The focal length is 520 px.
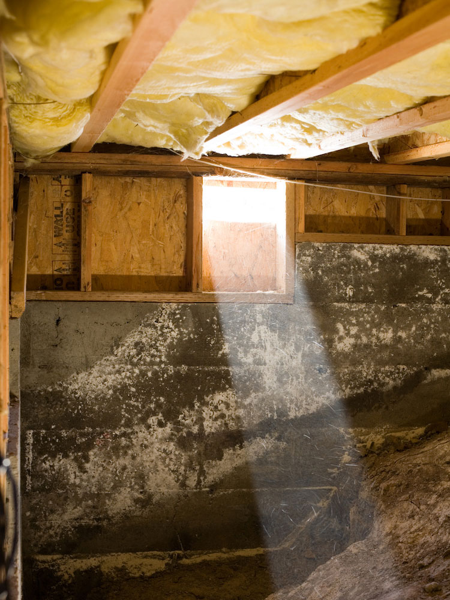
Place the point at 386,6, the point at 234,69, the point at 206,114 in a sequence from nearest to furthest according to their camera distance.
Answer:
the point at 386,6 → the point at 234,69 → the point at 206,114

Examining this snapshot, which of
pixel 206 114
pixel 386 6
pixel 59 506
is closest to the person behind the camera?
pixel 386 6

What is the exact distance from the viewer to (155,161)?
3096mm

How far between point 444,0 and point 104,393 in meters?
2.62

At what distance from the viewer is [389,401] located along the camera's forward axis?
3.49m

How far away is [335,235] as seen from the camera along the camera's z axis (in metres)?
3.37

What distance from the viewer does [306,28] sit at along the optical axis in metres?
1.43

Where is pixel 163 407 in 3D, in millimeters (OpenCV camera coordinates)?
(-377, 660, 3180)

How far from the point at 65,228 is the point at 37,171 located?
371 millimetres

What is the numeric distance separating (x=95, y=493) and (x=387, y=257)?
7.81 feet

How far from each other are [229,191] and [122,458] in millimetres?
1838

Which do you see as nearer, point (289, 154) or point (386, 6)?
point (386, 6)

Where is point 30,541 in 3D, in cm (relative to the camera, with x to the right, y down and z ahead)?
(-113, 141, 303)

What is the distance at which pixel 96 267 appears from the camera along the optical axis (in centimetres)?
324

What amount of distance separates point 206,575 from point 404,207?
2690 millimetres

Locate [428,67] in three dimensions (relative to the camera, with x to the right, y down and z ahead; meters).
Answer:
(0.68, -0.78, 1.75)

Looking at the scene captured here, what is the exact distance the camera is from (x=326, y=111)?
2.24 m

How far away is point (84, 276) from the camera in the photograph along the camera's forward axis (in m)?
3.09

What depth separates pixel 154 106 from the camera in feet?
7.44

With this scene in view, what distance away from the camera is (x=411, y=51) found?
4.60ft

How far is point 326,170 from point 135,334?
1583mm

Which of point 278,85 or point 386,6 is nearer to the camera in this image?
point 386,6

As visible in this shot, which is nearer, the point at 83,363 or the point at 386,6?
the point at 386,6
